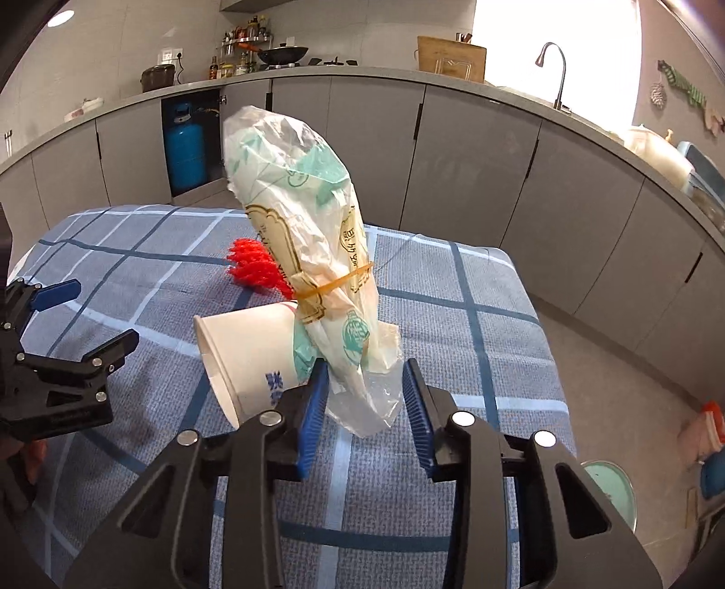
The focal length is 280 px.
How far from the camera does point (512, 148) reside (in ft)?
2.463

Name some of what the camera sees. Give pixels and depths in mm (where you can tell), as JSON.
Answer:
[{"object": "red mesh net", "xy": [253, 267]}, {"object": "pale green round lid", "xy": [606, 489]}, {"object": "rolled plastic bag", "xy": [308, 217], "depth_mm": 95}, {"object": "white paper cup", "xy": [244, 353], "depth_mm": 107}]

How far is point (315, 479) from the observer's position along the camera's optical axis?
0.137 m

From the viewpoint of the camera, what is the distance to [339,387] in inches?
4.64

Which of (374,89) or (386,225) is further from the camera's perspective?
(386,225)

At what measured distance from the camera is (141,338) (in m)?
0.184

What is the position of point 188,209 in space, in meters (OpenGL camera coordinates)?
(-0.271, 0.138, -0.358)

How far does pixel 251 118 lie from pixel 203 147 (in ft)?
6.252

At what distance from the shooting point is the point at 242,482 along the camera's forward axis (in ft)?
0.165

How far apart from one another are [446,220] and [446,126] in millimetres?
378

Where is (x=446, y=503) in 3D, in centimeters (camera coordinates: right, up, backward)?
(5.0, -12.4, -13.0)

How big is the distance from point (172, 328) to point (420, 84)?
1.049 metres

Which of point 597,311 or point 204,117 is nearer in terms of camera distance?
point 597,311

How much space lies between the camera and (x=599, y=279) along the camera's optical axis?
785 mm

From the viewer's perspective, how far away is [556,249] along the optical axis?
84.6 centimetres

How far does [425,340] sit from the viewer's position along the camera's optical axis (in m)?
0.226

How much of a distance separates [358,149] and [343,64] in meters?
0.617

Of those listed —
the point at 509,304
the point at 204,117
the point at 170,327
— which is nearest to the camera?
the point at 170,327
